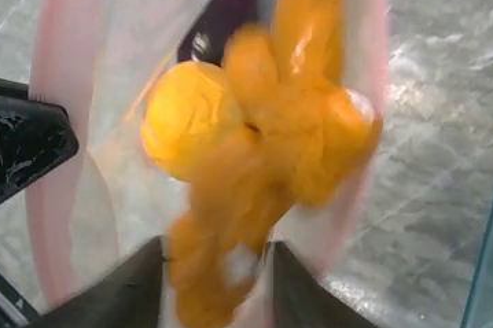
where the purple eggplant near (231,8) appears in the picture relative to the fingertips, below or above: above
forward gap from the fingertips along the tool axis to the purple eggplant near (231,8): 240 mm
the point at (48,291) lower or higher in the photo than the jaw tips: lower
